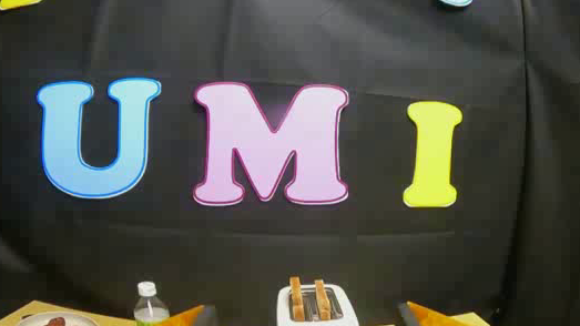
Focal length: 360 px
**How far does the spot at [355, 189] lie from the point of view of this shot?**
About 858 mm

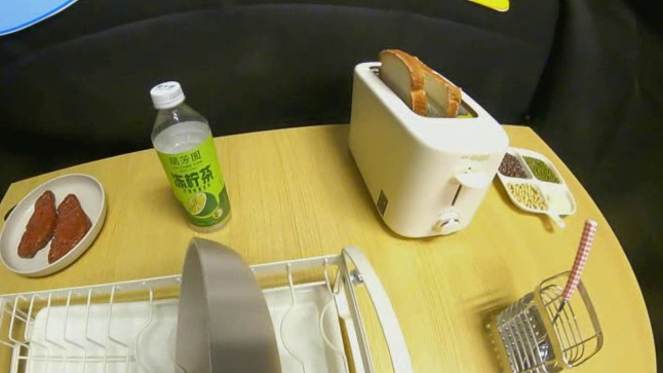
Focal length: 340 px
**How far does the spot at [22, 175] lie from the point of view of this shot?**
About 492 mm

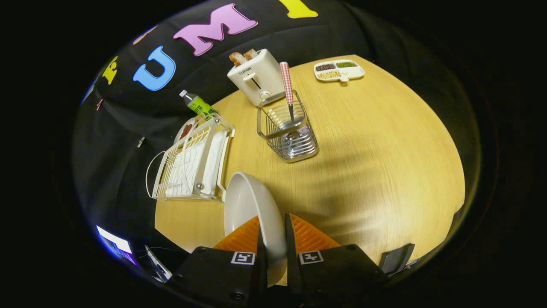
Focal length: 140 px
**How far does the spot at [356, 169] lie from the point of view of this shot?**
About 203 mm

